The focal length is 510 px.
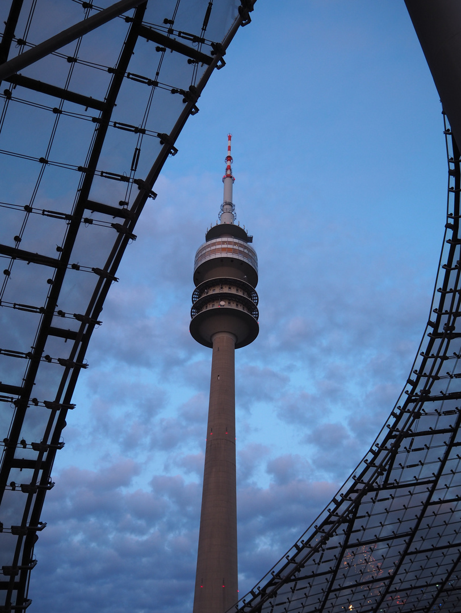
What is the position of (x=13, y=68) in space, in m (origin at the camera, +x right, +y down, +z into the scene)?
(-3.29, -3.61, 7.70)

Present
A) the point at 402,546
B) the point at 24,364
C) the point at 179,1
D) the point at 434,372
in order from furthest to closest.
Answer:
1. the point at 402,546
2. the point at 434,372
3. the point at 24,364
4. the point at 179,1

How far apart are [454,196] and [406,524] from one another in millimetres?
24464

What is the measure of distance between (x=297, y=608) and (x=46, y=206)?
35616mm

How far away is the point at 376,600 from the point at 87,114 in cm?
4256

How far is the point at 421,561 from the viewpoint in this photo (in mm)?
39781

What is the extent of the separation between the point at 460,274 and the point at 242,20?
17679 millimetres

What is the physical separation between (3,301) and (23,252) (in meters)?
2.44

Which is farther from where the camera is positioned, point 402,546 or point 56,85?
point 402,546

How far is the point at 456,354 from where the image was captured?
3109 centimetres

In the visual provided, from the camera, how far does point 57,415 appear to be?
24.8m

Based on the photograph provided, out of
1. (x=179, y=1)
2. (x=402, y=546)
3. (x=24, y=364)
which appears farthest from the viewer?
(x=402, y=546)

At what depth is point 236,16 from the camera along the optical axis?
2023 centimetres

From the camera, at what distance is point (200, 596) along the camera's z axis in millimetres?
56750

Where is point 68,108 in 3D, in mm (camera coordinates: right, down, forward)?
(-6389, -7799, 20031)

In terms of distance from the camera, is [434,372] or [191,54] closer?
[191,54]

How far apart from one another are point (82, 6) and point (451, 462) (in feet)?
113

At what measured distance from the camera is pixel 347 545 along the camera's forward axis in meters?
37.1

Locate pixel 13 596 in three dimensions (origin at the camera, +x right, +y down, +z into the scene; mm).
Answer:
(-10937, 14625, 25594)

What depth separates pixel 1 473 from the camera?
23.7m

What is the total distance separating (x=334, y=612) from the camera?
135ft

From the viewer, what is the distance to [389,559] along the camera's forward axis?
38.9m

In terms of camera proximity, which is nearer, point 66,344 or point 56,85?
point 56,85
